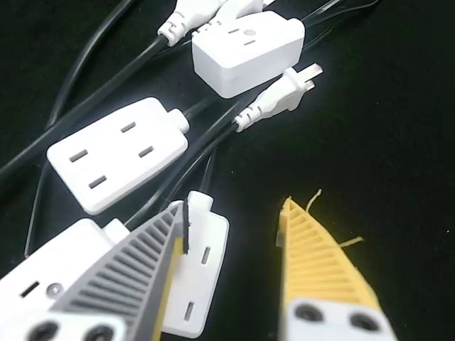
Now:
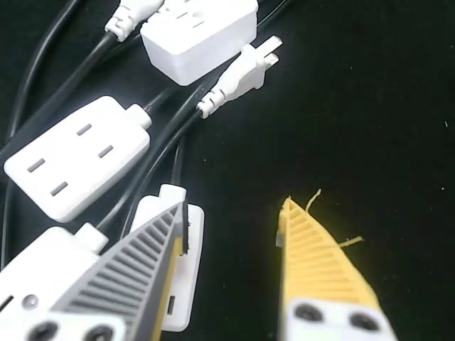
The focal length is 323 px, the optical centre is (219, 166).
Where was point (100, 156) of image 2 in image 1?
[140, 156]
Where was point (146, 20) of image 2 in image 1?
[197, 29]
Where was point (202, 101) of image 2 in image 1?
[239, 115]
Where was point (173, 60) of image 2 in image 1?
[222, 73]
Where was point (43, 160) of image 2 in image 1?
[85, 152]
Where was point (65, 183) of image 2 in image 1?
[104, 177]
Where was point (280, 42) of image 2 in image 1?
[320, 71]
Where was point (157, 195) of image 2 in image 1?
[184, 200]
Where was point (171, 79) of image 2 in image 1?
[213, 89]
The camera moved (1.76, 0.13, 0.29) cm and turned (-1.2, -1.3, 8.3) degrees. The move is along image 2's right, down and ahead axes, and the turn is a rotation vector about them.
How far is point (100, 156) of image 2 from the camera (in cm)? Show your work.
Match in image 1: (140, 156)
Lens distortion: small
Without the rotation = (140, 156) rotated by (1.2, 1.3, -8.3) degrees = (147, 160)
Parallax in x = 147 - 100 = 47 px
Pixels from centre = 147 - 219 = -72 px
Depth = (focal length * move right - pixels from centre * move ahead) / parallax = (323 * 1.76 - (-72) * 0.29) / 47 = (568.48 - (-20.88)) / 47 = 589.36 / 47 = 12.5 cm
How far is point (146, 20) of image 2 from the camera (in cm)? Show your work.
Match in image 1: (197, 29)
Lens distortion: small
Without the rotation = (197, 29) rotated by (1.2, 1.3, -8.3) degrees = (184, 25)
Parallax in x = 184 - 146 = 38 px
Pixels from centre = 184 - 219 = -35 px
Depth = (focal length * move right - pixels from centre * move ahead) / parallax = (323 * 1.76 - (-35) * 0.29) / 38 = (568.48 - (-10.15)) / 38 = 578.63 / 38 = 15.2 cm
